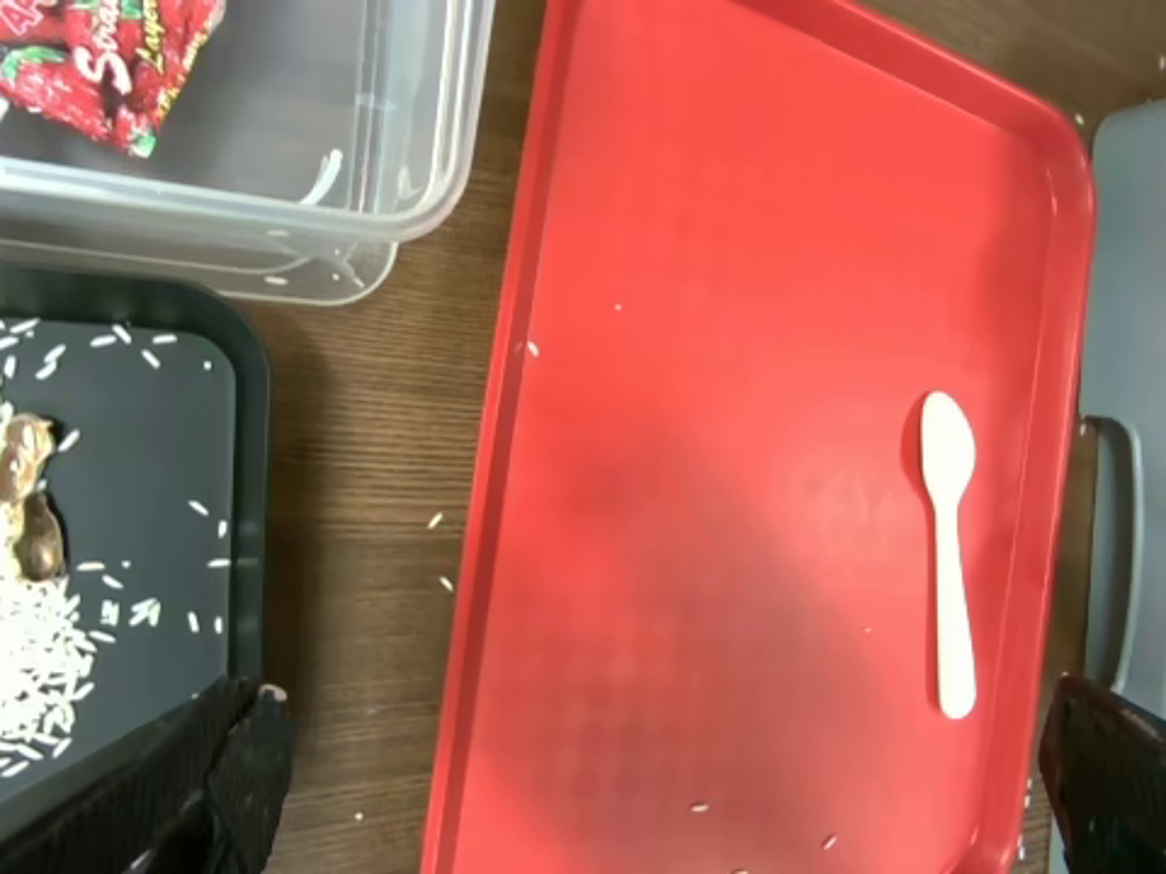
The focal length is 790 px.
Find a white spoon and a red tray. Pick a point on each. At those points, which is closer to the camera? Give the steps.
White spoon: at (948, 450), depth ~ 37.2 cm
Red tray: at (802, 243), depth ~ 33.8 cm
Compare the depths: 33.8 < 37.2
Answer: red tray
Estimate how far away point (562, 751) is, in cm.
29.5
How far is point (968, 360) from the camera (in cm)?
38.4
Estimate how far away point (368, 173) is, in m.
0.256
